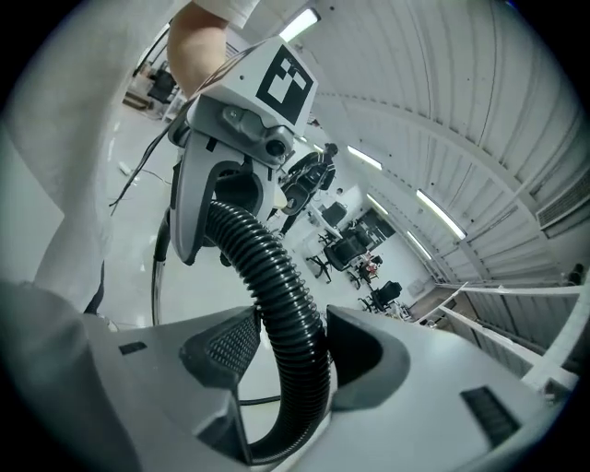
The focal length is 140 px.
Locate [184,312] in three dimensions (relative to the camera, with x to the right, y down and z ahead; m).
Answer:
(-0.746, 0.510, 0.741)

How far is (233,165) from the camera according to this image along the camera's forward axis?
0.103 metres

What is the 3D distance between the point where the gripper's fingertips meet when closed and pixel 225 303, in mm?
1141

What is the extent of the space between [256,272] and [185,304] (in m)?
1.101

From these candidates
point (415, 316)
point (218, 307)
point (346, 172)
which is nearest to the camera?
point (218, 307)

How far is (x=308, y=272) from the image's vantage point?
237.6cm

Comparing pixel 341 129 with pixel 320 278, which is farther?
pixel 341 129

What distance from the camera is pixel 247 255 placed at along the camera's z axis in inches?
3.25

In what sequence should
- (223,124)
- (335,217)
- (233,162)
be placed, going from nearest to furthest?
(223,124) < (233,162) < (335,217)

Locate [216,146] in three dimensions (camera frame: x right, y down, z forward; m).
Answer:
(-0.059, -0.069, 0.086)

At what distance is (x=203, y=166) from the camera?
0.084 meters

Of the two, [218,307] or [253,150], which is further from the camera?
[218,307]

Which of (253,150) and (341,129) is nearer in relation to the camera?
(253,150)

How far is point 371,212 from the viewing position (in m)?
6.049

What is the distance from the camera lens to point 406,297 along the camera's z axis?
4578 mm

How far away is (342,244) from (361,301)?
7.024 ft

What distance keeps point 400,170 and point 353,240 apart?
221.7 cm

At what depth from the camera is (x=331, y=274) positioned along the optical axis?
10.496ft

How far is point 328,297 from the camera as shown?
2.311 meters

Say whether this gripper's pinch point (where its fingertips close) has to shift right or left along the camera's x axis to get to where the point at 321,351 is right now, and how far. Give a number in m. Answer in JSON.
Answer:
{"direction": "right", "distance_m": 0.028}

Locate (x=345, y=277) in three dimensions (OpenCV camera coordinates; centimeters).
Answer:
(150.0, 117.0, 390.7)

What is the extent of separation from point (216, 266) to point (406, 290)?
21.811 feet

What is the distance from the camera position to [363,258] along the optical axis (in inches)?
162.96

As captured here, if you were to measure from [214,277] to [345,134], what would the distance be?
190.05 inches

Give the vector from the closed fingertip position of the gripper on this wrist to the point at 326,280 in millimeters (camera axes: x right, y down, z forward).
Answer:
(663, 805, 2614)

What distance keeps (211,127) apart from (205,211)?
62mm

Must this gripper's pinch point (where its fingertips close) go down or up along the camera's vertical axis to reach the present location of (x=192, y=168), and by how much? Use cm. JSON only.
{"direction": "up", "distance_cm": 10.2}
